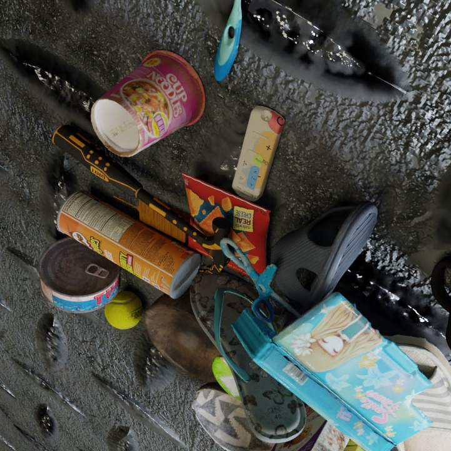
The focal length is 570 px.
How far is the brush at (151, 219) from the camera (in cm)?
83.7
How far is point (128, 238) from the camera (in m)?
0.826
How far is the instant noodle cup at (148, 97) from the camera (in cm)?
65.8
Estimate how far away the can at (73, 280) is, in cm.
94.0
